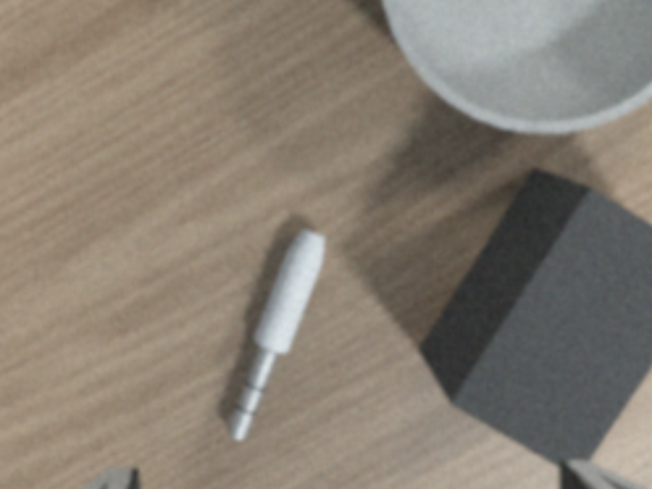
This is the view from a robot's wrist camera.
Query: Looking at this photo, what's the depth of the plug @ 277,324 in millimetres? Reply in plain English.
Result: Approximately 293 mm.
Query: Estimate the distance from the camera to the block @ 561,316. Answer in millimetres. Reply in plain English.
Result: About 259 mm.
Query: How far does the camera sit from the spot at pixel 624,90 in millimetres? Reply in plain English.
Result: The camera is 277 mm from the spot at pixel 624,90.
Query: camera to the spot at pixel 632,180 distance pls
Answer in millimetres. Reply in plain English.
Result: Looks like 304 mm.
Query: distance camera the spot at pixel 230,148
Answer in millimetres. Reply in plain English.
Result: That's 293 mm.
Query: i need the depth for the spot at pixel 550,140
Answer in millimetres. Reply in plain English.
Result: Maybe 300 mm.
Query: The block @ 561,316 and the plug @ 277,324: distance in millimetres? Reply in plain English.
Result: I'd say 80 mm.
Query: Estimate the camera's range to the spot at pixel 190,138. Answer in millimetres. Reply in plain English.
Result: About 291 mm from the camera.
